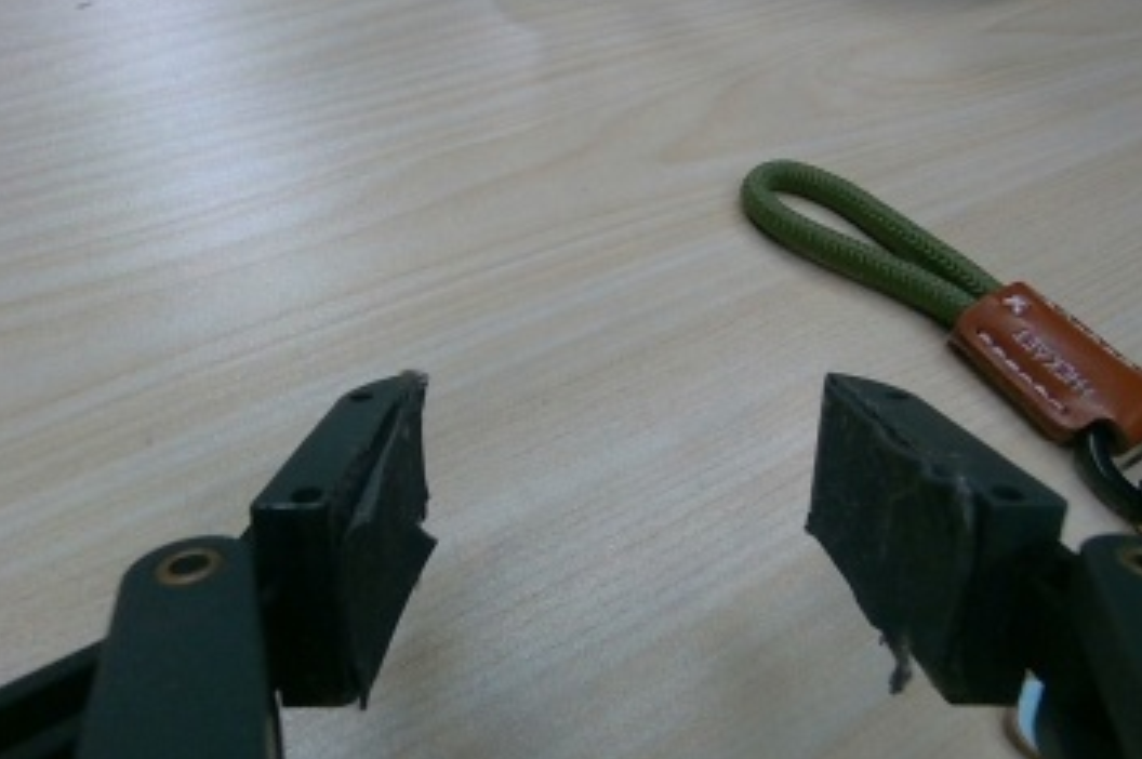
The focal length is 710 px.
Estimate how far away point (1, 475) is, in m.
0.123
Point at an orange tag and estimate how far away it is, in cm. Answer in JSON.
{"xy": [1069, 381], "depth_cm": 13.9}
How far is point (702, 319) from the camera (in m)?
0.157
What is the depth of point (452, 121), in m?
0.198
